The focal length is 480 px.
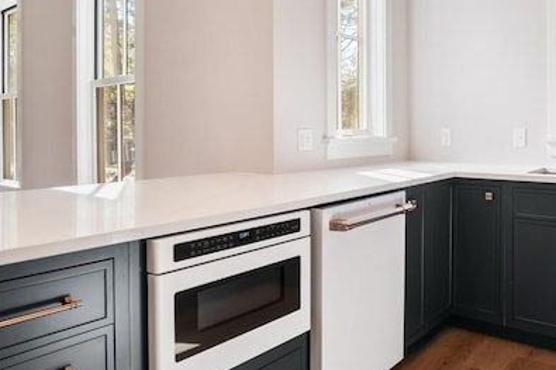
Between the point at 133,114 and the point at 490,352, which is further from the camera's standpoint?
the point at 133,114

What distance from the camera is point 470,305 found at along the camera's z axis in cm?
253

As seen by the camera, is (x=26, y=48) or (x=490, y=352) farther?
(x=26, y=48)

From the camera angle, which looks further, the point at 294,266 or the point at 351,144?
the point at 351,144

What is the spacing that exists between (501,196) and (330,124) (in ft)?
3.21

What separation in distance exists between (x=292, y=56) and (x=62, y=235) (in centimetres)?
162

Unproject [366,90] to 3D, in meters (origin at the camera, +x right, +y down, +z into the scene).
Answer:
(0.59, -0.62, 3.11)

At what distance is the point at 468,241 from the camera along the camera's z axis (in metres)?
2.51

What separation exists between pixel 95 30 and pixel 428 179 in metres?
2.87

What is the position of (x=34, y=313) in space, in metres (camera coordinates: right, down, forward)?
(-0.51, 0.26, 1.08)

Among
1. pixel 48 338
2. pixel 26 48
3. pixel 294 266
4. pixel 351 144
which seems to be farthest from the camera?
pixel 26 48

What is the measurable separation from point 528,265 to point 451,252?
0.39m

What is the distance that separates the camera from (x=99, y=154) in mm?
3831

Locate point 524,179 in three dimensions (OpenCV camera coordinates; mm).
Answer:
(1210, -27, 2286)

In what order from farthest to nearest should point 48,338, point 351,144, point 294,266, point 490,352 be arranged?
point 351,144 > point 490,352 > point 294,266 > point 48,338

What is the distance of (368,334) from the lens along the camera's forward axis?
1.90 m

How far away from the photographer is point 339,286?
1757mm

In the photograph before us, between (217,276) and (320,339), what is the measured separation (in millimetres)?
524

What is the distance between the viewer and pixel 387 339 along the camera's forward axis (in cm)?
202

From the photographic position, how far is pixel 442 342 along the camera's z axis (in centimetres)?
252

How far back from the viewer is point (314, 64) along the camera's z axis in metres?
2.57

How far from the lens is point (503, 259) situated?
7.88 feet

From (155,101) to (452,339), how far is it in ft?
7.26
